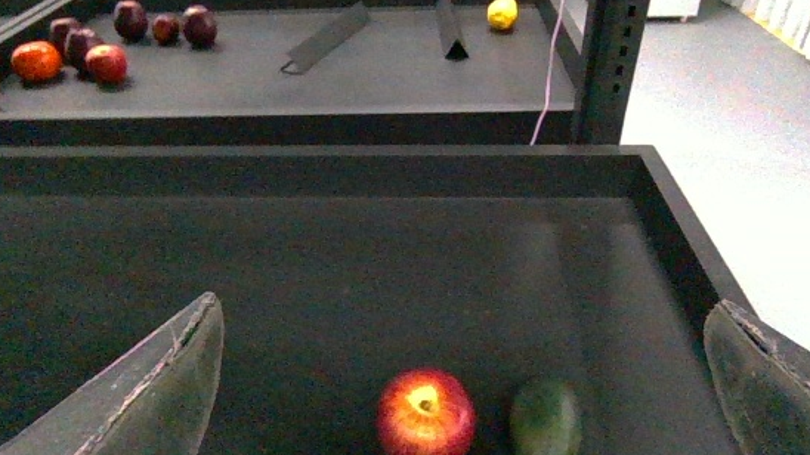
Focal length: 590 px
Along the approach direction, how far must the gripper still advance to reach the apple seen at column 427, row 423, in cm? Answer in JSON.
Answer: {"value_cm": 22.7}
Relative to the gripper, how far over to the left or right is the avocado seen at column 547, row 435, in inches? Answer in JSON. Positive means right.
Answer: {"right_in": 3.8}
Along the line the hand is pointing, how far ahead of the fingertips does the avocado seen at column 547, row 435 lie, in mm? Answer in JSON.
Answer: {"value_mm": 230}
